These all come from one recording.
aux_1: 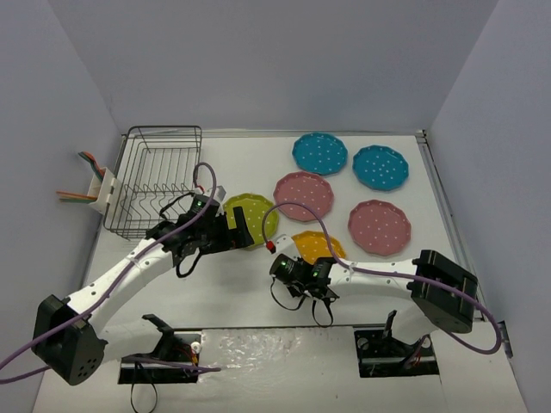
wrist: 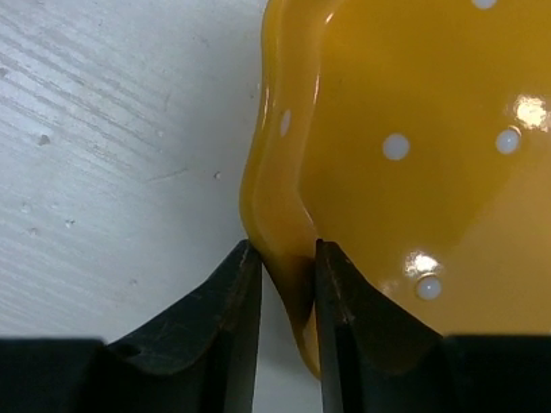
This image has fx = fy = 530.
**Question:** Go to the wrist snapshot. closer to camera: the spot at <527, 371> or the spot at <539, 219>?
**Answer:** The spot at <527, 371> is in front.

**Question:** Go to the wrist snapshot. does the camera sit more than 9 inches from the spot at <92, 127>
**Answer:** No.

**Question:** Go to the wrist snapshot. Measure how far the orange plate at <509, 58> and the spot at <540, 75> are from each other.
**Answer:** Best guess: 0.4 inches.

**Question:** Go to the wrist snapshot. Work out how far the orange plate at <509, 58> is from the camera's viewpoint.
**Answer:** Its depth is about 5.5 inches.

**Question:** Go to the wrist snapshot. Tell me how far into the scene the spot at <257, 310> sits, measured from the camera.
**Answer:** The depth is 4.8 inches.

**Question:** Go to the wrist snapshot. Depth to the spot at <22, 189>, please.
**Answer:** Around 5.9 inches.

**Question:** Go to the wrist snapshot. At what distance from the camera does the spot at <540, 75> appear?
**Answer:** It's about 5.5 inches away.

